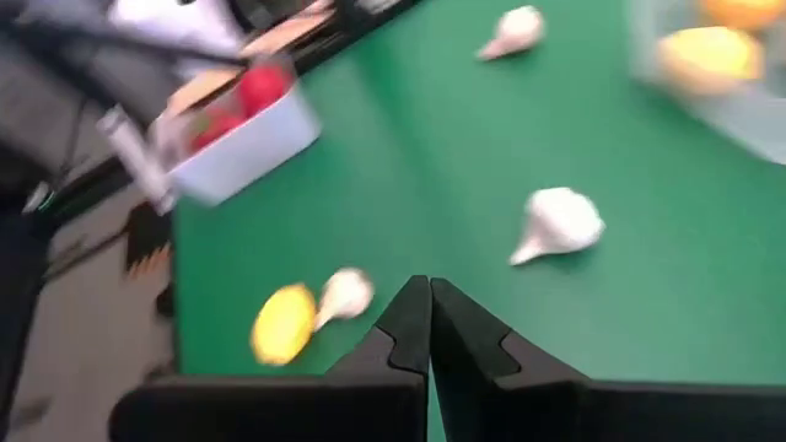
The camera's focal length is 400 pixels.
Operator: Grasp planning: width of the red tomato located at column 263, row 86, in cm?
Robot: ~6.2 cm
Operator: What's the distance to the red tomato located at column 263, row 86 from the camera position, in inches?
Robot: ~18.1 in
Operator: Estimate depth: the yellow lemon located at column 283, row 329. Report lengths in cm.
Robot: ~35.0 cm
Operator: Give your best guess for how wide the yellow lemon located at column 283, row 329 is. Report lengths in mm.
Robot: ~50 mm
